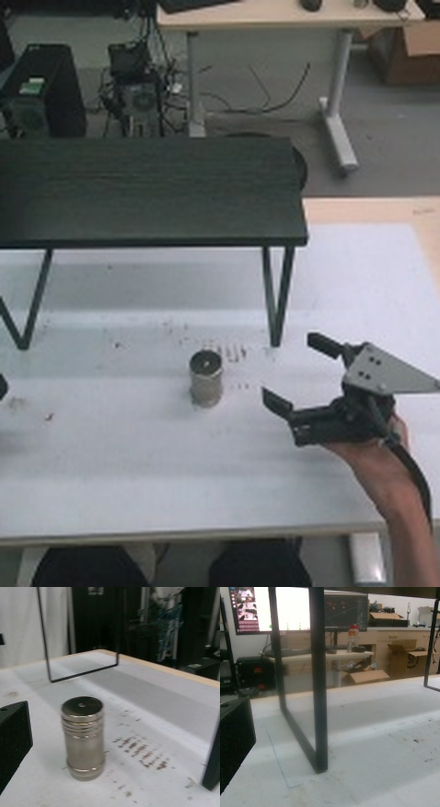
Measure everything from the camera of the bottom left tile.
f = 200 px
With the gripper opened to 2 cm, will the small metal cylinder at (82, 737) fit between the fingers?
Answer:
no
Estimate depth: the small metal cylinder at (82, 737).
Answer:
17.9 cm
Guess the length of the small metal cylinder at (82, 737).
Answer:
8.6 cm
